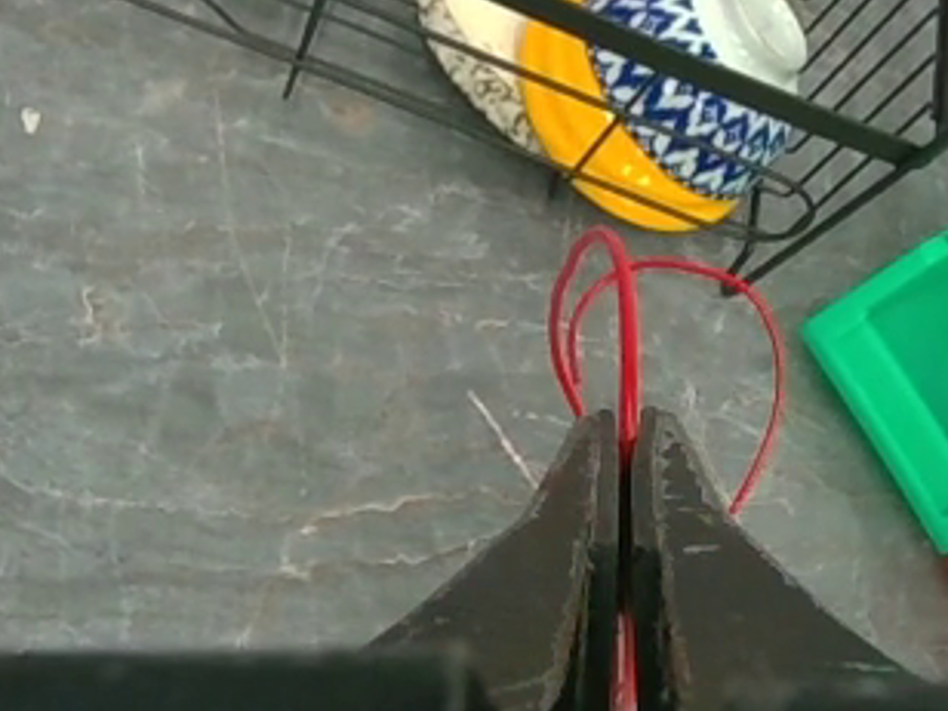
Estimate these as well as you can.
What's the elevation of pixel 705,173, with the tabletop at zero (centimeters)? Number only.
6.4
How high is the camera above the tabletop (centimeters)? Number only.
44.9
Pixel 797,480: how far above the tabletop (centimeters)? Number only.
0.0
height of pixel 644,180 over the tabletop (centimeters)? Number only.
5.4
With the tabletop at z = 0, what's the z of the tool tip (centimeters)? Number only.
31.8
